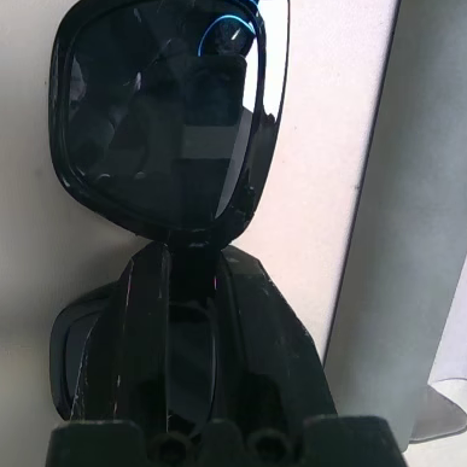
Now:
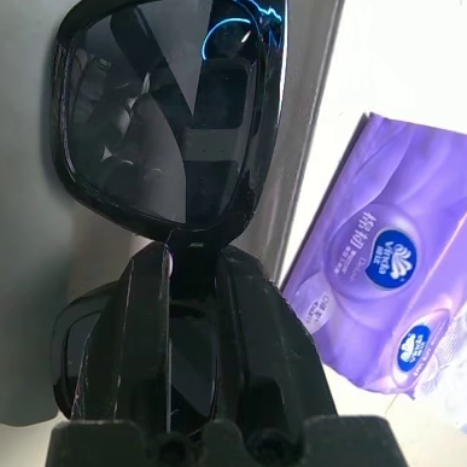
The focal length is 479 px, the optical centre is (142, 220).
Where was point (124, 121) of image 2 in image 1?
moved
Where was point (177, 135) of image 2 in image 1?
moved
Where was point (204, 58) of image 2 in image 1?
moved
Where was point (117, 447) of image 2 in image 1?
on the gripper
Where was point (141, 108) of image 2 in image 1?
moved
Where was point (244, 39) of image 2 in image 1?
moved
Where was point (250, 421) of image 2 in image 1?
on the gripper
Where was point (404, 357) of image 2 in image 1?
out of view
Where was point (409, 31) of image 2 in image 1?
out of view
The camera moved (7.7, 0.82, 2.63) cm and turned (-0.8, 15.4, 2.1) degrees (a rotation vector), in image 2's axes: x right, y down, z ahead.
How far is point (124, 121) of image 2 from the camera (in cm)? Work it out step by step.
In image 1: it moved, so can't triangulate
Estimated depth ≈ 11.5 cm
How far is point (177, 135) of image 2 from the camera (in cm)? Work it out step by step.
In image 1: it moved, so can't triangulate
Estimated depth ≈ 11.3 cm
